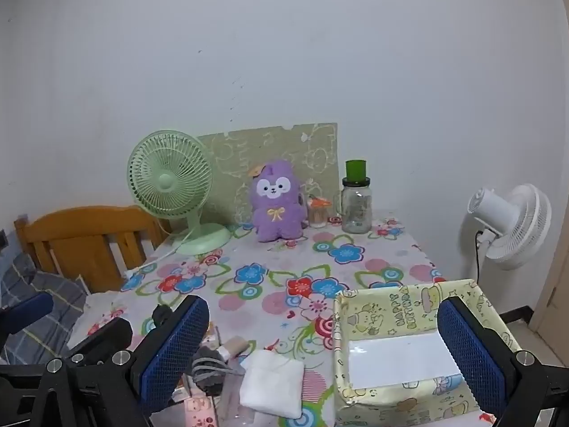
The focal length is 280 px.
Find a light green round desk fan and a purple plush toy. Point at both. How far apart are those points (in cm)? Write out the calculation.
Light green round desk fan: pixel (168, 166), depth ~ 53.8 cm
Purple plush toy: pixel (278, 213), depth ~ 69.8 cm
Offset across the image ~ 25.1 cm
Depth offset = 69.8 - 53.8 = 16.0 cm
Straight-line distance = sqrt(offset across the image**2 + depth offset**2) = sqrt(25.1**2 + 16.0**2) = 29.8 cm
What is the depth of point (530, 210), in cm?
64.1
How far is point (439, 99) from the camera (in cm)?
74.3
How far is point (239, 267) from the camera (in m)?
0.598
